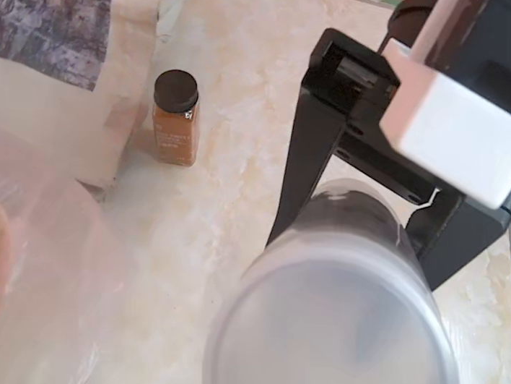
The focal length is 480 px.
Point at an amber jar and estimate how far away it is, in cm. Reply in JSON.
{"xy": [173, 92], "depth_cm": 47.2}
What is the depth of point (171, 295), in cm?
46.9
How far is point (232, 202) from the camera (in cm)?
53.2
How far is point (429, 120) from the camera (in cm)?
12.6
